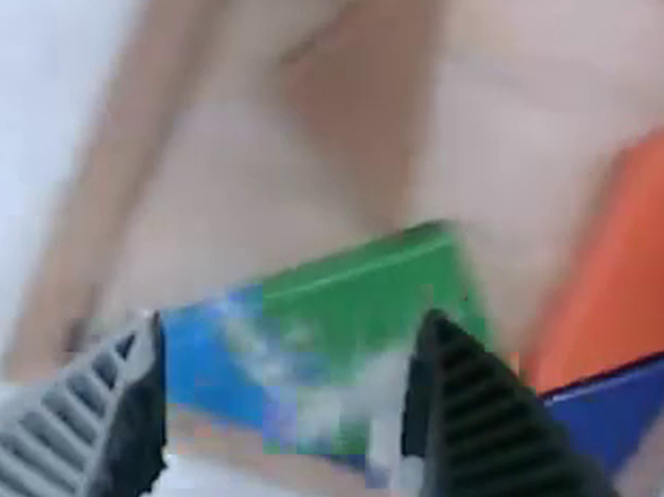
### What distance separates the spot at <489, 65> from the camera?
~15.9 centimeters.

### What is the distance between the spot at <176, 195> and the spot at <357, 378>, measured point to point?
~4.8 centimeters.

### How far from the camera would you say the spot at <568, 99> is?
~16.2 centimeters.

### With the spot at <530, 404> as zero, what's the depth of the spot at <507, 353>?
~6.7 centimeters.

